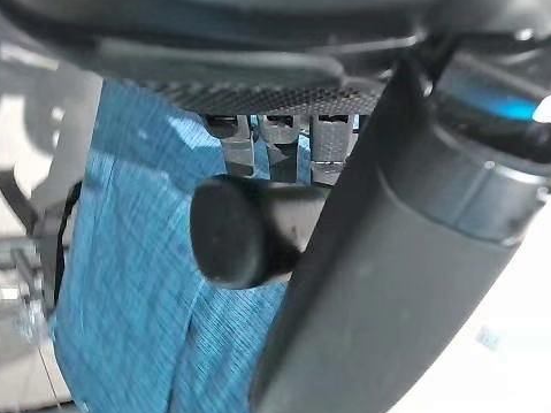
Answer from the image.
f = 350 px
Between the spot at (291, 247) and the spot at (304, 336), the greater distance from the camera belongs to the spot at (291, 247).
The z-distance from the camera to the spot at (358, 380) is 7 cm.
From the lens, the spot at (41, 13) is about 5 cm away.
